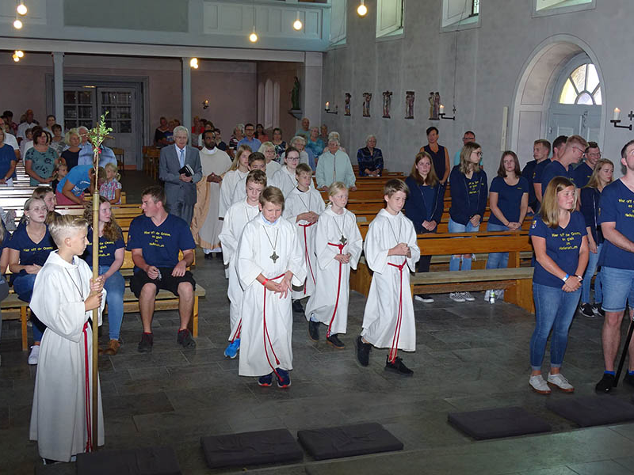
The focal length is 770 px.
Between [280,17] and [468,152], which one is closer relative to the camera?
[468,152]

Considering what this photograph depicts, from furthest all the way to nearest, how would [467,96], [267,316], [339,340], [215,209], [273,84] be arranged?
[273,84] → [467,96] → [215,209] → [339,340] → [267,316]

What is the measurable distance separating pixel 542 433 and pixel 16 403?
379 cm

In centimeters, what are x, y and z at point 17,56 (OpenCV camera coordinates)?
(-760, -460, 1969)

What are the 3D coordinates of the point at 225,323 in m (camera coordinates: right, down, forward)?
(-0.96, 0.90, 8.10)

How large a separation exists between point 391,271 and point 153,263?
2378 mm

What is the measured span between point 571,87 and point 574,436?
954 cm

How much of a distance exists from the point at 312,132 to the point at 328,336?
8939mm

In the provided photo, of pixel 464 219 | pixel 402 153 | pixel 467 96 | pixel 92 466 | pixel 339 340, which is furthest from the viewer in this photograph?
pixel 402 153

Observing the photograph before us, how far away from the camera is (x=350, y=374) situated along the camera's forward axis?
662 cm

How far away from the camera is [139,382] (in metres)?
6.29

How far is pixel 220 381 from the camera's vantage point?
20.9 ft

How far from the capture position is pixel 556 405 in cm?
543

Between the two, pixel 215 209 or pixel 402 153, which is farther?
pixel 402 153

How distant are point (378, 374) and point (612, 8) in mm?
7239

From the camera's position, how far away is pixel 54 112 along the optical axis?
25.1m

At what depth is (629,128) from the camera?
10.6 meters

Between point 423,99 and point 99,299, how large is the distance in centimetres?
1293

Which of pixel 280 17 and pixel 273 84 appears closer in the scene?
pixel 280 17

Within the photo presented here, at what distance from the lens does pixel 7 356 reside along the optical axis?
6886 mm

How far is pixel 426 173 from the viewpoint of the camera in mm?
8586

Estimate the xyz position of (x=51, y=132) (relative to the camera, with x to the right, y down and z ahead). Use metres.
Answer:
(-5.67, -2.24, 16.53)

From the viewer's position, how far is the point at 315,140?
1590cm
